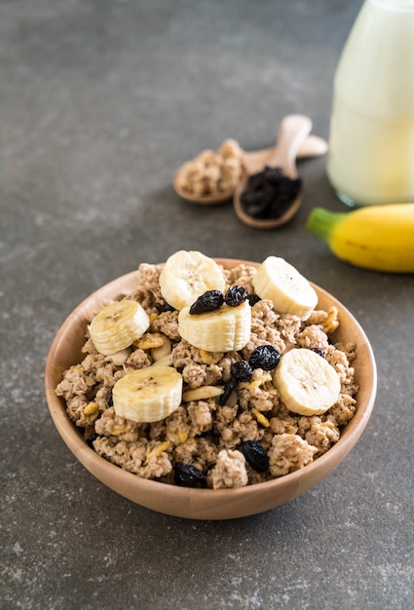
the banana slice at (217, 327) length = 3.1 cm
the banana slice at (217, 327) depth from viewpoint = 43.9 cm
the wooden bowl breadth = 13.1 cm
